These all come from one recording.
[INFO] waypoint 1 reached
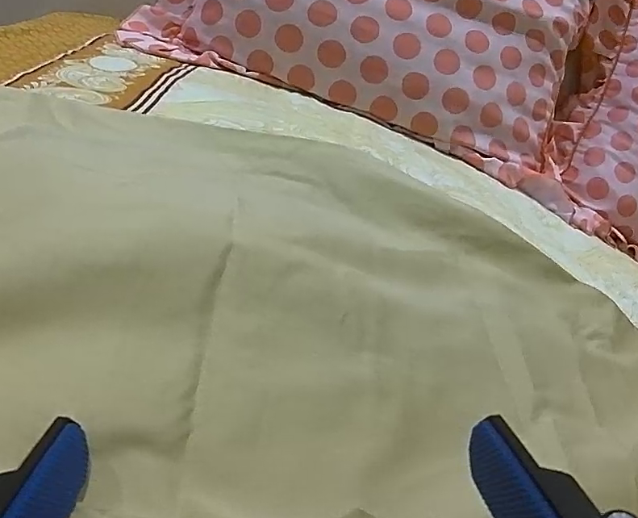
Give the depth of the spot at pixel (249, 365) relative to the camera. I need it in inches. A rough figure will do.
6
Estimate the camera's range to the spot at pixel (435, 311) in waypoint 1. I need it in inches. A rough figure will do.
9
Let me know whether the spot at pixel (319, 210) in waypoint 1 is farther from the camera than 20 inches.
No.
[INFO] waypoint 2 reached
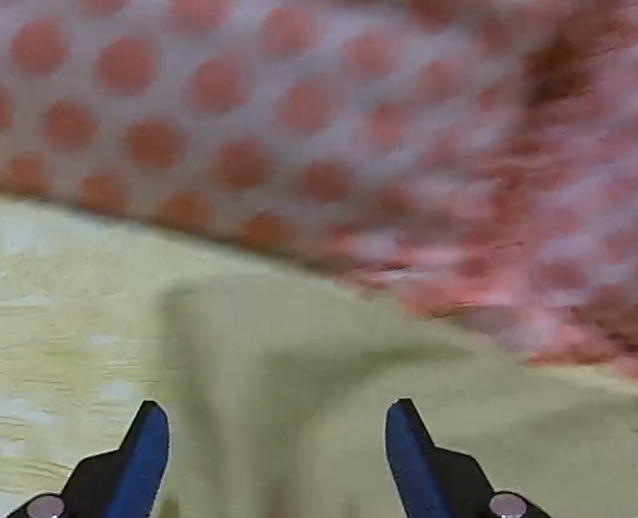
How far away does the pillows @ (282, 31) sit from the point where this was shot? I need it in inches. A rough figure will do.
9
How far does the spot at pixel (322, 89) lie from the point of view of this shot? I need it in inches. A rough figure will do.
10
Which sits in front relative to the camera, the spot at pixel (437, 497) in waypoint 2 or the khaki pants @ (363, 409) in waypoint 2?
spot at pixel (437, 497) in waypoint 2
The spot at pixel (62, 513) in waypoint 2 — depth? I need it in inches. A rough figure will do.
3
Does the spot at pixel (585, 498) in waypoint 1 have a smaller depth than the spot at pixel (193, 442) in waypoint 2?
Yes.
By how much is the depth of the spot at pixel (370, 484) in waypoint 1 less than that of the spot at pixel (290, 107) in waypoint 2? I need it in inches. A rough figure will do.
4
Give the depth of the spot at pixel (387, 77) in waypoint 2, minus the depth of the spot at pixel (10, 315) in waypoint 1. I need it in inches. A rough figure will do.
5
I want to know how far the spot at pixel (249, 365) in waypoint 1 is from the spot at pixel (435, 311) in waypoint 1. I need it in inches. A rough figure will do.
4
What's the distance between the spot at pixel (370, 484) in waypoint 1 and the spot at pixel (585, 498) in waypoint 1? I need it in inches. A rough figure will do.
3
